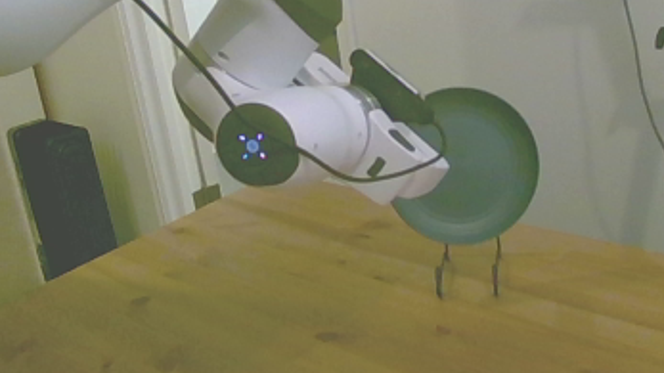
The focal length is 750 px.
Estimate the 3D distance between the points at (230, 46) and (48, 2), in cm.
16.8
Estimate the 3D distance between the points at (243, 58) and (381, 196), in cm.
19.5
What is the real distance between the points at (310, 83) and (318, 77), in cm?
1.0
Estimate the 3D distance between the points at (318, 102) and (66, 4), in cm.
21.6
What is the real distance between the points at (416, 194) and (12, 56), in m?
0.401
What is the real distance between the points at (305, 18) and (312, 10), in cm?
0.9
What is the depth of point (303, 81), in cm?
77.5
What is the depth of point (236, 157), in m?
0.601
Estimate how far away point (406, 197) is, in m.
0.750
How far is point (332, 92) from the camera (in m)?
0.689
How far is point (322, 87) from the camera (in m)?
0.702
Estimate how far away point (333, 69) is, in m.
0.821
